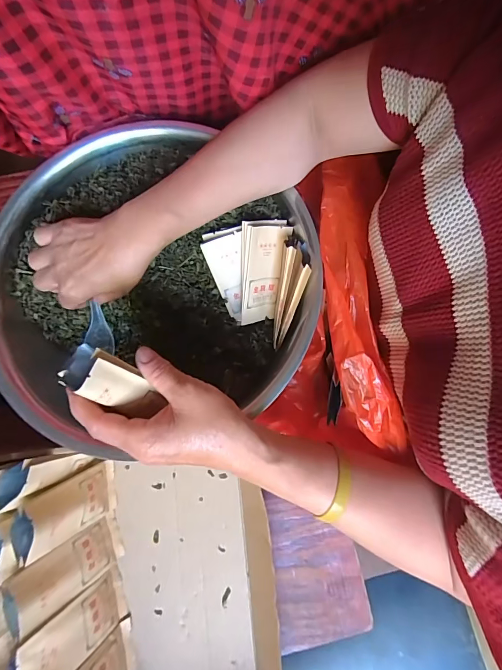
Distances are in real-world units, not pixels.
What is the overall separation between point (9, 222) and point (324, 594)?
1.672 ft

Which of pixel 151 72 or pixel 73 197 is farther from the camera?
pixel 73 197

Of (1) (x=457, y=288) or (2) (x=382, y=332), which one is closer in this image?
(1) (x=457, y=288)

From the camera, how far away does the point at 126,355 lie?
0.433 meters

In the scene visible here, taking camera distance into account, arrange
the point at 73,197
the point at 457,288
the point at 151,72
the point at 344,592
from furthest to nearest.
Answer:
the point at 344,592 → the point at 73,197 → the point at 151,72 → the point at 457,288

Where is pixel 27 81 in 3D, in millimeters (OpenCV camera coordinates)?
(-193, -221, 286)

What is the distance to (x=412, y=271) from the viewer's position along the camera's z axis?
29.1 cm

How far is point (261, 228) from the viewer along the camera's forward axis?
360mm

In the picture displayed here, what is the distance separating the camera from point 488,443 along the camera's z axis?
0.228 meters

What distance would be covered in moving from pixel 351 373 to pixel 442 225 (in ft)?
0.492

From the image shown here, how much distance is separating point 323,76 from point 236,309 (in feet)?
0.835

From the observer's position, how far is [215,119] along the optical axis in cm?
43.6

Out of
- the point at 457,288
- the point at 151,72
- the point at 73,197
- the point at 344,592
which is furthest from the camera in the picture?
the point at 344,592

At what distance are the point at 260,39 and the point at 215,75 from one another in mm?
122

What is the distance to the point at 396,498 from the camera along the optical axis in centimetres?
33.8

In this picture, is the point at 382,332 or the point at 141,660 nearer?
the point at 382,332

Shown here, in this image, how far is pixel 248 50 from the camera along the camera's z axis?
26.5 centimetres

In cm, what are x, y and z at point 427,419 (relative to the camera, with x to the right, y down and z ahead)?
(12.6, 5.6, 26.8)

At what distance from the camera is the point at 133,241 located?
0.318 metres

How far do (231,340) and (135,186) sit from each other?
0.645ft

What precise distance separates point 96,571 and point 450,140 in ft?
1.646

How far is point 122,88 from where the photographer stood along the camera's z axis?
34.8 cm

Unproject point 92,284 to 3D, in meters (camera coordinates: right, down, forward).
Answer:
(-0.144, -0.051, 0.335)
